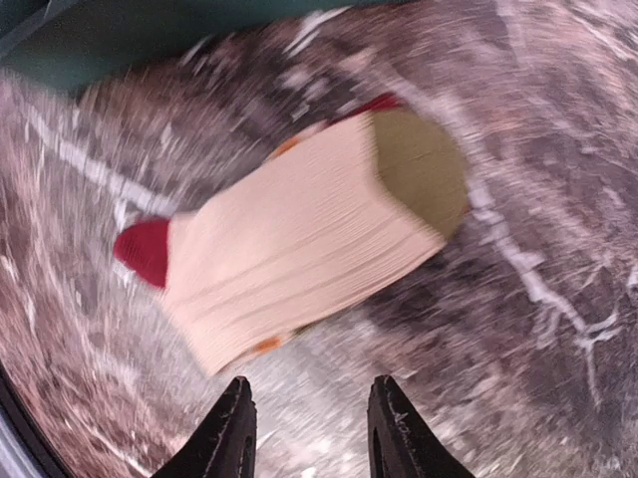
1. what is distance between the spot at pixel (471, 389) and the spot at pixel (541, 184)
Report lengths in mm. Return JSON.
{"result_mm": 110}
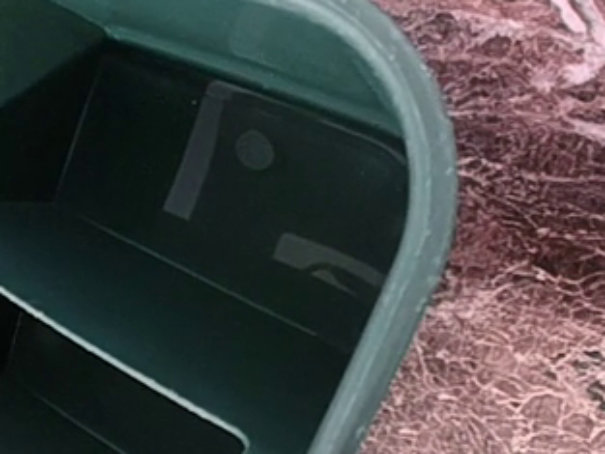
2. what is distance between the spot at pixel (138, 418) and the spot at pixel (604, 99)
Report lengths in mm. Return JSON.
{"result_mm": 148}
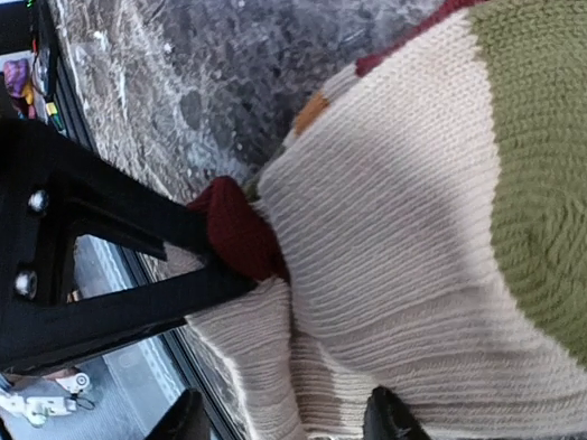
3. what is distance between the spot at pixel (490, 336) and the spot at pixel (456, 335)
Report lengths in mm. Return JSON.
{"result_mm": 8}
